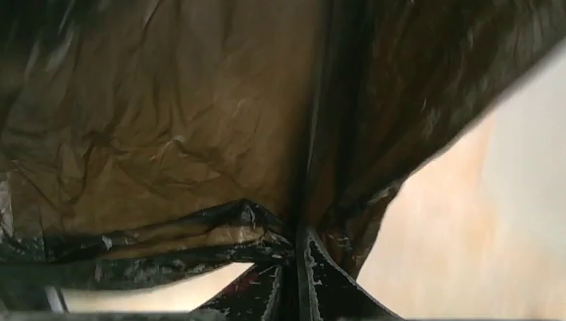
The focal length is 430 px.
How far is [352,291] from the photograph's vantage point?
8.7 centimetres

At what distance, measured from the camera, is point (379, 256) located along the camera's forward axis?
0.443 meters

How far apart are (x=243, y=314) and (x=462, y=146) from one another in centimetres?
50.9

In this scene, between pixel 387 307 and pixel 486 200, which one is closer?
pixel 387 307

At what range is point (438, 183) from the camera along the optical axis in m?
0.494

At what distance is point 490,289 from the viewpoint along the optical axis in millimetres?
406

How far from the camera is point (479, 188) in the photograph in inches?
18.99

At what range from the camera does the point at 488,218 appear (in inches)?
17.96

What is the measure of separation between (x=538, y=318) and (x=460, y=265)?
0.084 meters

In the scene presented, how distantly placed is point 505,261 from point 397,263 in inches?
4.39

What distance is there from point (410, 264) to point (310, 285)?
0.374 metres

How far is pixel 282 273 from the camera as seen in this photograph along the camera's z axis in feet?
0.324

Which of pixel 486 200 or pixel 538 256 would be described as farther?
pixel 486 200

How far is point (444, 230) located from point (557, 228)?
12.2 centimetres

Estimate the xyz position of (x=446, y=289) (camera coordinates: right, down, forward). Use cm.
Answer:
(16.5, 12.9, 41.2)

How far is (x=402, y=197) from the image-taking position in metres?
0.486

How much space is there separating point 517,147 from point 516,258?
158 millimetres

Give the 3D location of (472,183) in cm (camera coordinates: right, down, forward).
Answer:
(22.5, 2.7, 48.9)

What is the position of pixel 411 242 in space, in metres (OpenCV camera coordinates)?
(0.140, 0.089, 0.449)

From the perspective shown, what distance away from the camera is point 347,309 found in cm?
7.7

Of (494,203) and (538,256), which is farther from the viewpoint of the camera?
(494,203)
